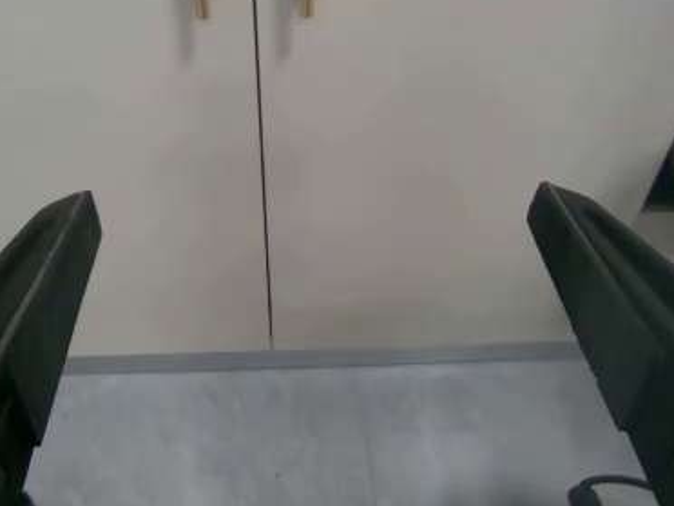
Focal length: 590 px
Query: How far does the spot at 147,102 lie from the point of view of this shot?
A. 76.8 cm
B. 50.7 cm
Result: B
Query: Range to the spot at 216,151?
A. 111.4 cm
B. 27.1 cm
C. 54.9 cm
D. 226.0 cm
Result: C
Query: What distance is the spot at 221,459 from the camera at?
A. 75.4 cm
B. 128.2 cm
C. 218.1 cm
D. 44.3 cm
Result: A
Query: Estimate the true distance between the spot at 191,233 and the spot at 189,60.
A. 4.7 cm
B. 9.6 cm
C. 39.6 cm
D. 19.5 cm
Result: D
